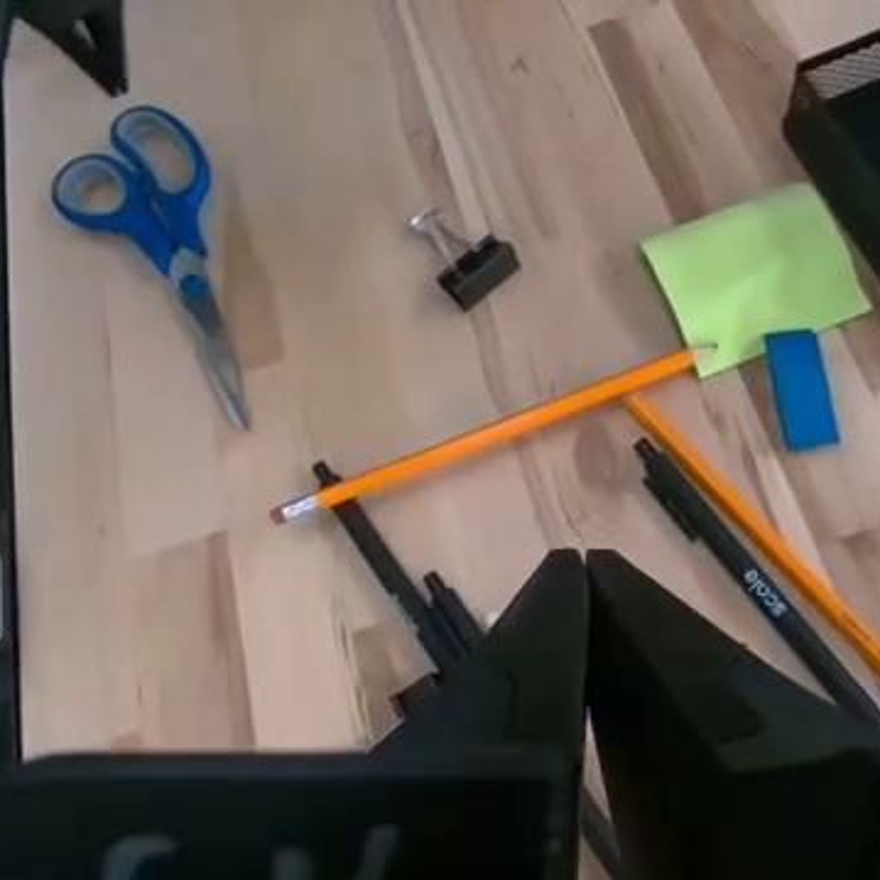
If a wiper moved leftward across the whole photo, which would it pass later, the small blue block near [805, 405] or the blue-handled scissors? the blue-handled scissors
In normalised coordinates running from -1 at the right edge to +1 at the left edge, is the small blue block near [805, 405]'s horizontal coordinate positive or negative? negative
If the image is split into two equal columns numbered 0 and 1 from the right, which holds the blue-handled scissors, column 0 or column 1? column 1
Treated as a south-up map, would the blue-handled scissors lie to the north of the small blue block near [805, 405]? no
